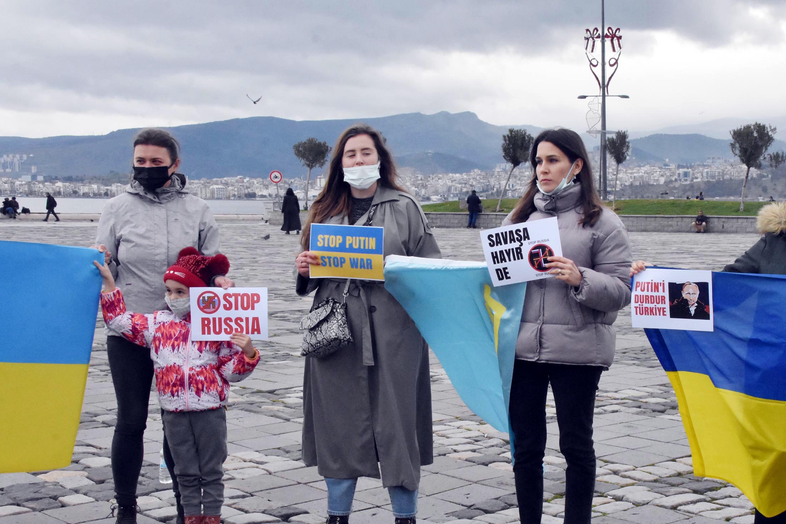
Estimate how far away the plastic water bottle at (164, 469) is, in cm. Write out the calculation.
Edge pixels: (160, 448), (171, 482)
Physical span: about 19.2 cm
Span in pixels = sqrt((171 - 160)^2 + (482 - 448)^2) = 36 px
Focal length: about 1030 px
Distance = focal length * physical span / span in pixels = 1030 * 19.2 / 36 = 549.3 cm
